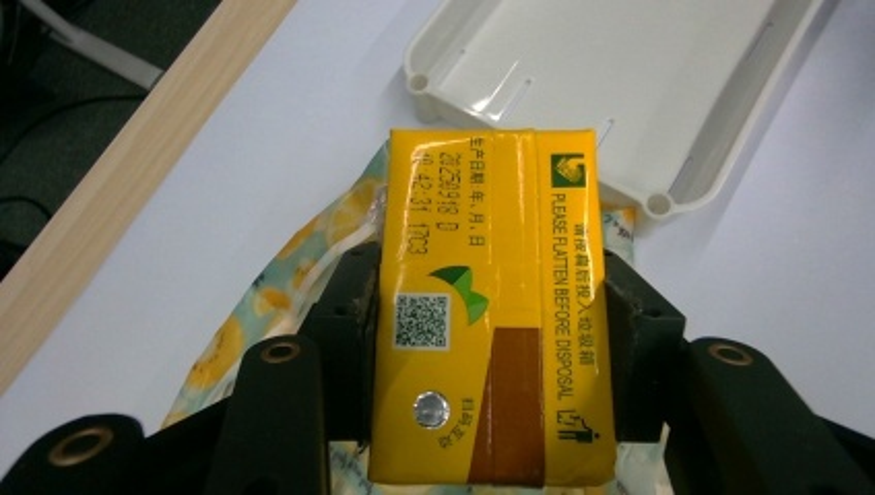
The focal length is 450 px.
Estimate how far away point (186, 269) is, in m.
0.32
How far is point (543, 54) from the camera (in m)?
0.32
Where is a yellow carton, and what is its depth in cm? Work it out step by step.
Pixel: (519, 300)
Edge pixels: (380, 306), (603, 309)
Size in pixels = sqrt((603 - 380)^2 + (309 - 306)^2) = 223 px
Real size: about 4.1 cm
Distance = focal length * real size / size in pixels = 450 * 4.1 / 223 = 8.3 cm
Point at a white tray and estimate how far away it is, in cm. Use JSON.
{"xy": [661, 73], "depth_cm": 30.5}
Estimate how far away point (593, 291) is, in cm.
8.4
